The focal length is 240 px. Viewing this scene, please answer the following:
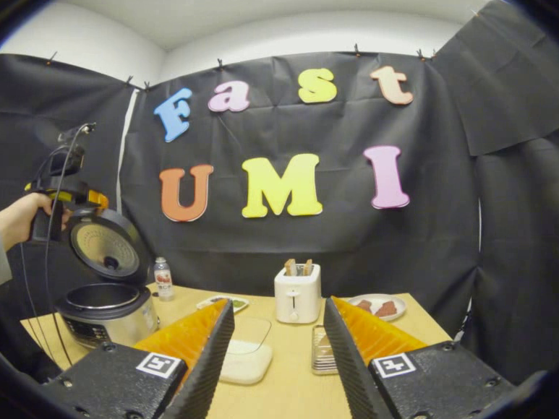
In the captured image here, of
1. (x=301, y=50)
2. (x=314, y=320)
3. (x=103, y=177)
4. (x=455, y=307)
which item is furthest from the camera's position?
(x=301, y=50)

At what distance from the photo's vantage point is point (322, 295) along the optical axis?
3.062ft

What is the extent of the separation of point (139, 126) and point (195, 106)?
15.45 inches

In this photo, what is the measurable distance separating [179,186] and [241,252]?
50.7 centimetres

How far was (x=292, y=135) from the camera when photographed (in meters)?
1.053

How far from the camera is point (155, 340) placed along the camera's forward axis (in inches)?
3.39

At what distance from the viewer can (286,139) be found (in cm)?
105.8

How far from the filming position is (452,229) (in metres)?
0.813

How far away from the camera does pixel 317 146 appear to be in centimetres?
103.0

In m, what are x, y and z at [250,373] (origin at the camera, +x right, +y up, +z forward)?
(-0.056, -0.367, 0.345)

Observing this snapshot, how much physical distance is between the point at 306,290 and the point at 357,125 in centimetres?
85.8

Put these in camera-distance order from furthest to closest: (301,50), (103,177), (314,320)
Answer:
(301,50)
(103,177)
(314,320)

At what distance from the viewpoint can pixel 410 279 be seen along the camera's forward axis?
33.55 inches

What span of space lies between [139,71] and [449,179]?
8.273 ft

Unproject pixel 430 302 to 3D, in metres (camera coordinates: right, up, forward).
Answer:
(0.695, -0.481, 0.816)

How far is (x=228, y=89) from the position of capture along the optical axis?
114.2 cm

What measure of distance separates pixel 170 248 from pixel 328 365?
3.226ft

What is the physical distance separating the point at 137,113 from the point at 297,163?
110.3cm

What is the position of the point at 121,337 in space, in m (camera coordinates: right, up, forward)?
(-0.330, -0.305, 0.328)

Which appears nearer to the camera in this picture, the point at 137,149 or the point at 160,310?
the point at 160,310

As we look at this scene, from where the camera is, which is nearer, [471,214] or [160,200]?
[471,214]

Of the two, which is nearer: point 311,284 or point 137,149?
point 311,284

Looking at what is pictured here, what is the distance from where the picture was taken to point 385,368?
61 millimetres
